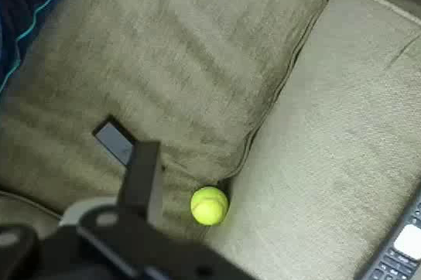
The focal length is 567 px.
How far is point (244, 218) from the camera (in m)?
0.59
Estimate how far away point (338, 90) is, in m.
0.54
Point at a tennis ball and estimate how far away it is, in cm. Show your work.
Pixel: (209, 205)
Edge pixels: (209, 186), (209, 226)
Size in pixels = 226 - 186 = 40 px
Real size ≈ 4.3 cm
Distance from the camera = focal length * real size / size in pixels = 567 * 4.3 / 40 = 61.0 cm
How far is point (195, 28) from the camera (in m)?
0.59
